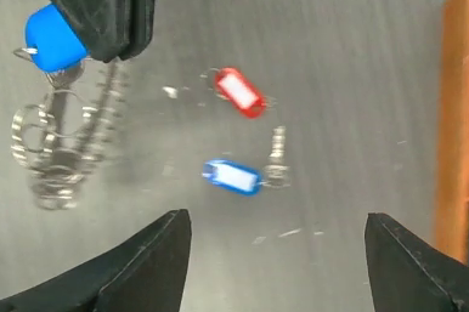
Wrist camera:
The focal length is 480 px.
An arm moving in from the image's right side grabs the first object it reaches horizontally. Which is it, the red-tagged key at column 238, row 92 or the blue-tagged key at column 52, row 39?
the red-tagged key
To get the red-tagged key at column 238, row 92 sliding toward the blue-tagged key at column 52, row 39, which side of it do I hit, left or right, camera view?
right
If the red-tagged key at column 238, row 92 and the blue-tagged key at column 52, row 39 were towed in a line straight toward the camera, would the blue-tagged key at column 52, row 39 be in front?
yes
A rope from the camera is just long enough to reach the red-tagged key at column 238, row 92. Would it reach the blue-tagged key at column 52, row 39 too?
yes
